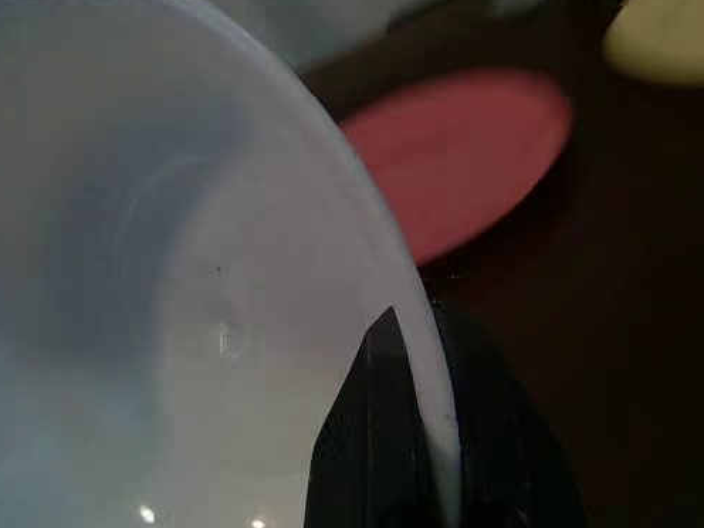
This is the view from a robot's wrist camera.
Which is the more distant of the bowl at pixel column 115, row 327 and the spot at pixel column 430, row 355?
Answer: the bowl at pixel column 115, row 327
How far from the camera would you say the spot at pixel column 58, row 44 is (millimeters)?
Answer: 100 mm
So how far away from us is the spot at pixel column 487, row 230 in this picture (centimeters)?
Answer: 30.3 cm
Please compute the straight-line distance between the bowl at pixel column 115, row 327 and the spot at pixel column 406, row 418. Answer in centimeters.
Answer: 10.5 cm
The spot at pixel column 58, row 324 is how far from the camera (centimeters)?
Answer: 15.3 cm
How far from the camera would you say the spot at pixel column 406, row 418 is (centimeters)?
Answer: 7.0 cm
